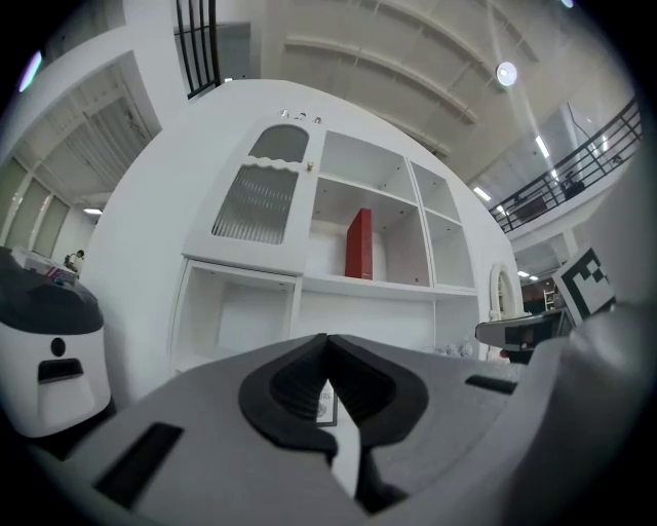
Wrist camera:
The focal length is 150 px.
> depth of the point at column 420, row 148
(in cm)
127.5 centimeters
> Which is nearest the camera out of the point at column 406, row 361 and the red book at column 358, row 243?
The point at column 406, row 361
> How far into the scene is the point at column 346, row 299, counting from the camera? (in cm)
59.9 centimeters
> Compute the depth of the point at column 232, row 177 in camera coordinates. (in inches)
14.5 inches
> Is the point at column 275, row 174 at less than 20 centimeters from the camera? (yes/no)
No
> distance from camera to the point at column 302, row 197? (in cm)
39.1 centimeters
